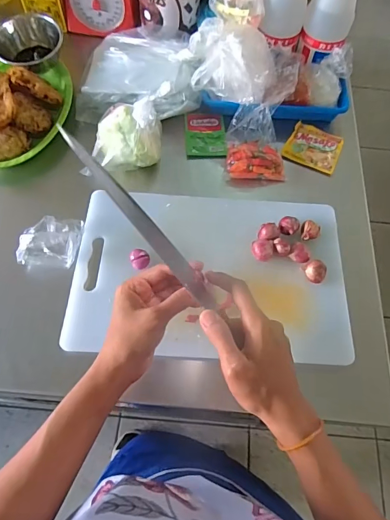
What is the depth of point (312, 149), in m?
0.620
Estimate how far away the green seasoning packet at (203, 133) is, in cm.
62.8
